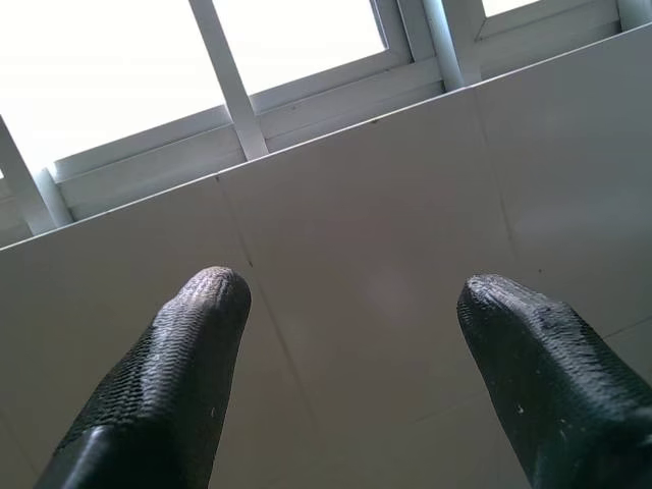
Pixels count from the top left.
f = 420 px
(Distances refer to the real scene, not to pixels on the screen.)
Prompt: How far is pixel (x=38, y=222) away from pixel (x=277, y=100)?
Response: Roughly 22.7 cm.

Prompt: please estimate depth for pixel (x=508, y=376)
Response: 7.9 cm or so.

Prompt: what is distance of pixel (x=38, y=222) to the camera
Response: The camera is 33.9 cm from pixel (x=38, y=222).

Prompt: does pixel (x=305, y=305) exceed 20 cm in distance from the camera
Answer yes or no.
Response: Yes

